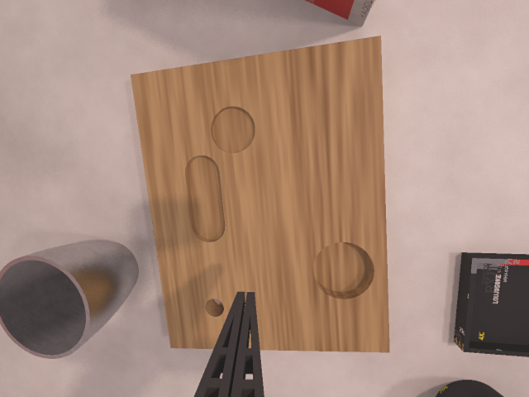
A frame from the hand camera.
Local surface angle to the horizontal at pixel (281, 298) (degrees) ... 0
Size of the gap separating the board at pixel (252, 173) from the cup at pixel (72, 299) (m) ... 0.024
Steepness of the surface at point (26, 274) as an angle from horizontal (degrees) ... 87
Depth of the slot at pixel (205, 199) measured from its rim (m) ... 0.006
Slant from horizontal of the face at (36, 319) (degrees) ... 86
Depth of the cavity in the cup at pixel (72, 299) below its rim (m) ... 0.058
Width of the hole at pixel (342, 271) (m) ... 0.043
